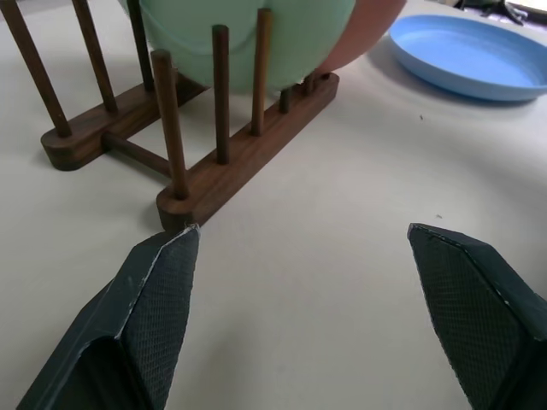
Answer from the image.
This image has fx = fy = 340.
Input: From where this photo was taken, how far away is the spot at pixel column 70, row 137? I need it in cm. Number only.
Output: 21.6
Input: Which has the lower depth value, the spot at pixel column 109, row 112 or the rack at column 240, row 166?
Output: rack at column 240, row 166
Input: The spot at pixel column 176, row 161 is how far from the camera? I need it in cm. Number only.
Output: 16.4
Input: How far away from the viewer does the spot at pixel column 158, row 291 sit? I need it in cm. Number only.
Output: 7.1
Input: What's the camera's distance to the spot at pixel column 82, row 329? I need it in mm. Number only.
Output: 58
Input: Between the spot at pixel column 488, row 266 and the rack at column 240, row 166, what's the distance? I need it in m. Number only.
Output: 0.157
